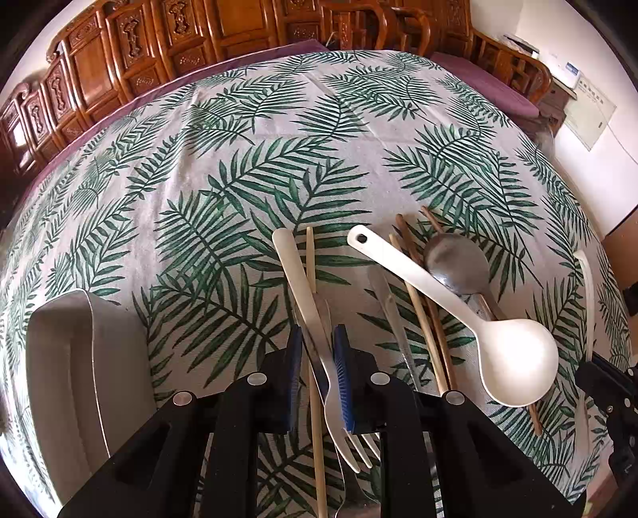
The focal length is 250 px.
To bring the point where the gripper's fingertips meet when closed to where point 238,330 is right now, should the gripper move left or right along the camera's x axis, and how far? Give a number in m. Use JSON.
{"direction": "left", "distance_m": 0.049}

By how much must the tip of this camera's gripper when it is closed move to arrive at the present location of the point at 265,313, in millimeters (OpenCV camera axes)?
(-32, -9, 15)

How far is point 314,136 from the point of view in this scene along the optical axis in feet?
0.69

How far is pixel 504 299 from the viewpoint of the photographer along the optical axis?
143 millimetres

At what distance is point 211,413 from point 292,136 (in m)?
0.23

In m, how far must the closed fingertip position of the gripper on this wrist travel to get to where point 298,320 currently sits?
0.02

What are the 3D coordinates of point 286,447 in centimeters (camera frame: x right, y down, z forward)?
(-1.9, 10.0, 11.2)

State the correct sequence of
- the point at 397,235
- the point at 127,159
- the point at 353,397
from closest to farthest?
the point at 353,397
the point at 397,235
the point at 127,159

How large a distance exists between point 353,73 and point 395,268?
1.145 ft

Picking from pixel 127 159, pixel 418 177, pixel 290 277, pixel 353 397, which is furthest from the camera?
pixel 127 159

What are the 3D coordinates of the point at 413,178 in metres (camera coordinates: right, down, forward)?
(0.081, -0.079, 0.188)

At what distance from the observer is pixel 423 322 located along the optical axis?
0.447 ft

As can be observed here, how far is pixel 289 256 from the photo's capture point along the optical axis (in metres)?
0.15

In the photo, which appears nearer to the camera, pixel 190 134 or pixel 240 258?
pixel 240 258

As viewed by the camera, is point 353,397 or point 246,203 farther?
point 246,203

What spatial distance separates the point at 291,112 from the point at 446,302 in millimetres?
251

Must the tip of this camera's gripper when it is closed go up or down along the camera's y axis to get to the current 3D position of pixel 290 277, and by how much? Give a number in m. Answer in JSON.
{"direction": "up", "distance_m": 0.031}

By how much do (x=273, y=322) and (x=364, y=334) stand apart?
54 mm

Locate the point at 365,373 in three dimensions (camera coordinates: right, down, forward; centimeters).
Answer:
(1.7, 3.8, 8.4)

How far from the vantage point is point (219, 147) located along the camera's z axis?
0.21 m

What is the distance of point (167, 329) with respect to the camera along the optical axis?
140 millimetres

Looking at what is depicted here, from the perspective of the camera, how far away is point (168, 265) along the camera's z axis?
6.31 inches

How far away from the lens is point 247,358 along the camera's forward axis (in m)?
0.13

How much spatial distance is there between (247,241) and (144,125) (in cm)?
33.0

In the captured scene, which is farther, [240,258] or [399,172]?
[399,172]

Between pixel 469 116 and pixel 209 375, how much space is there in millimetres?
415

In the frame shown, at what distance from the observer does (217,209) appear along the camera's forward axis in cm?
17.7
